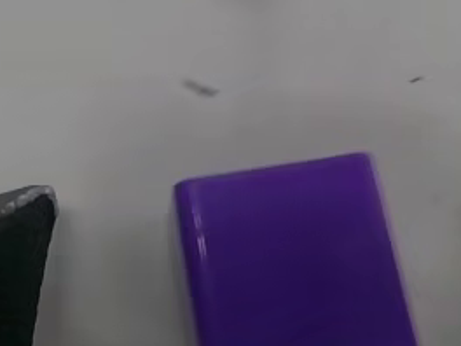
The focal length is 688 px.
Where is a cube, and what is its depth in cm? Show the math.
Position in the image: (292, 271)
Edges: (189, 292), (394, 251)
Apparent size = √((394 − 189)² + (292 − 251)²) = 209 px
Physical size ≈ 2.9 cm
Distance from the camera = focal length × physical size / apparent size = 688 × 2.9 / 209 = 9.5 cm
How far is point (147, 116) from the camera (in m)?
0.123
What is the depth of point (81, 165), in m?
0.118
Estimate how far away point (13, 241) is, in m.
0.085
